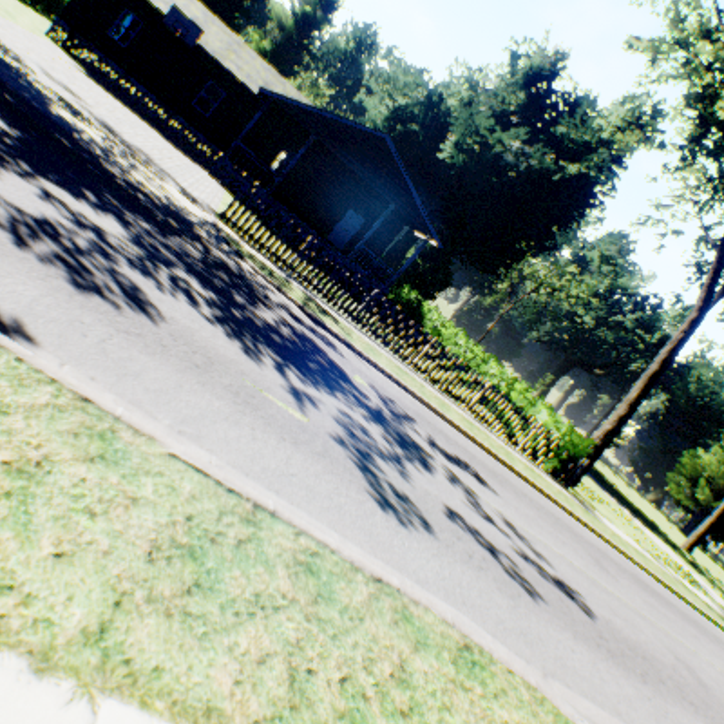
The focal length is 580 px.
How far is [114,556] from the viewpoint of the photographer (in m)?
3.05

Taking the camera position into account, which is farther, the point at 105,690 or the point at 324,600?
the point at 324,600

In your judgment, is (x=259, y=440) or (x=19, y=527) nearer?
(x=19, y=527)

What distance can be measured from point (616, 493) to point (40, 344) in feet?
147

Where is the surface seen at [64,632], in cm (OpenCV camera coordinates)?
(-122, 109, 253)

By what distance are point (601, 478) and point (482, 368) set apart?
2460 cm

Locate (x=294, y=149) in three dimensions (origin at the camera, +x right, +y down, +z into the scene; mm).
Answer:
(-3709, -11652, 30336)

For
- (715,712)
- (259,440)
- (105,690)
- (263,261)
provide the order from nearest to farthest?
(105,690) → (259,440) → (715,712) → (263,261)

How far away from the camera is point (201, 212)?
1474 cm

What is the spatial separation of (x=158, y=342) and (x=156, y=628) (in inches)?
139

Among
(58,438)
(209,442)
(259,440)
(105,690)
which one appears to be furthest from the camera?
(259,440)

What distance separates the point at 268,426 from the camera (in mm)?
6239

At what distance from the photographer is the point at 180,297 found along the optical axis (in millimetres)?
7601

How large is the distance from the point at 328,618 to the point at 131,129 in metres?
19.7

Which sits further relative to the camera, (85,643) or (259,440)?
(259,440)

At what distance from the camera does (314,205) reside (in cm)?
3160

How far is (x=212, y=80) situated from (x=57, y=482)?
30076 millimetres

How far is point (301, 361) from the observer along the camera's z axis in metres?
9.44

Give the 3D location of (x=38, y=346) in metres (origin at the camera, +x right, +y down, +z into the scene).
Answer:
(-2.39, -0.13, 4.31)

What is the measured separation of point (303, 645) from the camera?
3578mm

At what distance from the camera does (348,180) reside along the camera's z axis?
3146 centimetres

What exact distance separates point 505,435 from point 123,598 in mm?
17974

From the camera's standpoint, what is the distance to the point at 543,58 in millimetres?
43933
